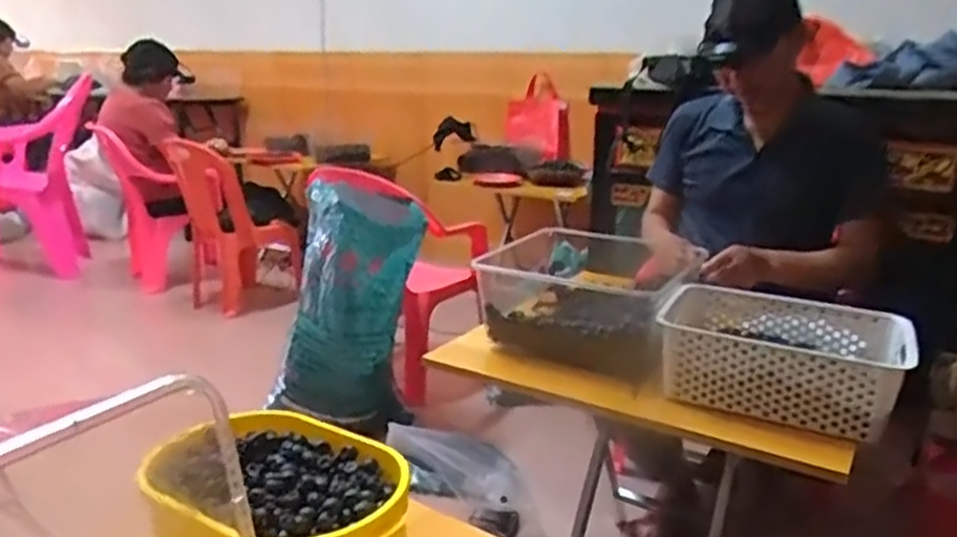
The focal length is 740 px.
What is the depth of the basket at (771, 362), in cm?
101.4
